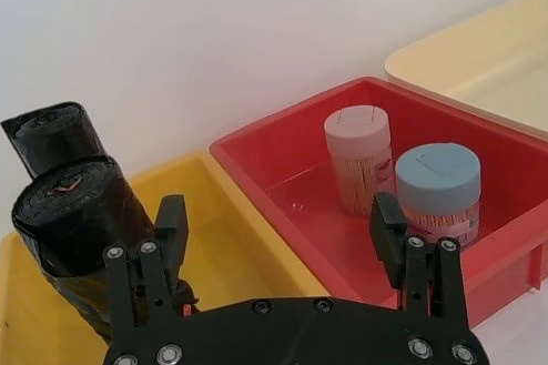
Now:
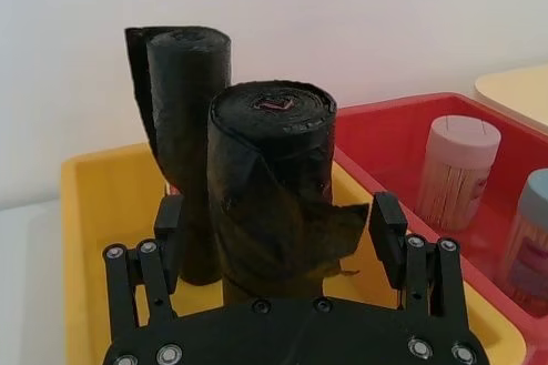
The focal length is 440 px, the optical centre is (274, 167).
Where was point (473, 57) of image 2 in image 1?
[398, 30]
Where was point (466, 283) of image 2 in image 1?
[319, 284]
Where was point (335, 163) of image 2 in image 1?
[234, 184]
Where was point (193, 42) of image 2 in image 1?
[46, 126]
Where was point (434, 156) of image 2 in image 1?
[333, 153]
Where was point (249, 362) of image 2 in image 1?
on the gripper
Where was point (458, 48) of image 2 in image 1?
[379, 27]
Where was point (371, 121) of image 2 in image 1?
[286, 127]
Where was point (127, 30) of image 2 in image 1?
[2, 123]
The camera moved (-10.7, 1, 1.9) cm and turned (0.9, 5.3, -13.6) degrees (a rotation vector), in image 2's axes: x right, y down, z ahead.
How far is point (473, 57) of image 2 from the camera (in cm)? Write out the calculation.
In image 1: (398, 30)
Lens distortion: small
Without the rotation = (398, 30) rotated by (-0.9, -5.3, 13.6) degrees = (382, 68)
Shift in x = 382 - 473 = -91 px
Pixels from centre = 382 - 274 = 108 px
Depth = (focal length × move right - pixels from centre × move ahead) / shift = (440 × (-10.7) - 108 × 1.9) / (-91) = (-4708 - 205.2) / (-91) = -4913.2 / (-91) = 54.0 cm
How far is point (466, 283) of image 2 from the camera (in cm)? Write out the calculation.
In image 1: (319, 284)
Lens distortion: small
Without the rotation = (319, 284) rotated by (-0.9, -5.3, 13.6) degrees = (249, 294)
Shift in x = 249 - 466 = -217 px
Pixels from centre = 249 - 274 = -25 px
Depth = (focal length × move right - pixels from centre × move ahead) / shift = (440 × (-10.7) - (-25) × 1.9) / (-217) = (-4708 - (-47.5)) / (-217) = -4660.5 / (-217) = 21.5 cm
